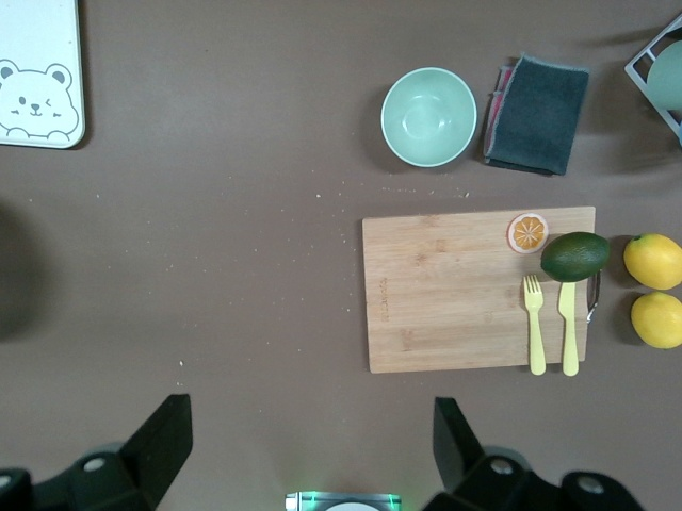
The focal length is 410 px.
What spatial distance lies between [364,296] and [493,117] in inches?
12.03

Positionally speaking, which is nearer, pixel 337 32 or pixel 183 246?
pixel 337 32

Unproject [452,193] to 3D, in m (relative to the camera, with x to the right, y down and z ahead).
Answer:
(0.153, -0.091, 0.582)

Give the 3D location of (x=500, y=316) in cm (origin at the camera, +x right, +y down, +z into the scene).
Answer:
(23.0, 8.7, 60.5)

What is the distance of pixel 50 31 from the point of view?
0.542m

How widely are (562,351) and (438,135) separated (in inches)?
14.61

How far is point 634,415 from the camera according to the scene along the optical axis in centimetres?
64.9

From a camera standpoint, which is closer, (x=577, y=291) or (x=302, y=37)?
(x=302, y=37)

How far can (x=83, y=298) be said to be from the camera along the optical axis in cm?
62.4

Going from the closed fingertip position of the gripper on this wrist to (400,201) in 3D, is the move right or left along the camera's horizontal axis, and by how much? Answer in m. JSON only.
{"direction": "right", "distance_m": 0.091}

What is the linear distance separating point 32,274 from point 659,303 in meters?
0.914

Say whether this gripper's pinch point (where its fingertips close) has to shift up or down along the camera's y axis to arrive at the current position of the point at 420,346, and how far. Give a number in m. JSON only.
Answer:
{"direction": "down", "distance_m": 0.074}

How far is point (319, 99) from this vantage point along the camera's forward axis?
559 mm

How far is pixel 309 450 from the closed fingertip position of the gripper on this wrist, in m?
0.571

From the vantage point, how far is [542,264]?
1.843 ft

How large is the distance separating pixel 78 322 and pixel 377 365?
18.37 inches

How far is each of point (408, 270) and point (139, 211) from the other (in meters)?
0.399

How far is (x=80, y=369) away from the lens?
649 millimetres

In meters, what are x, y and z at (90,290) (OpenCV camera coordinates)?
(-0.385, 0.050, 0.621)

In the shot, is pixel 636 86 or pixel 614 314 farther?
pixel 614 314

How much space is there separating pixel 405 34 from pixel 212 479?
74.7 centimetres

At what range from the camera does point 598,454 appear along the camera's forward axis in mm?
663

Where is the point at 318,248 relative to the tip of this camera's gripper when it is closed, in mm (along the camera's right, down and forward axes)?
(-26, -72, 438)

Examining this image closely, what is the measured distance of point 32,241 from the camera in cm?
60.7

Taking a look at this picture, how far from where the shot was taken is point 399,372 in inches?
24.66
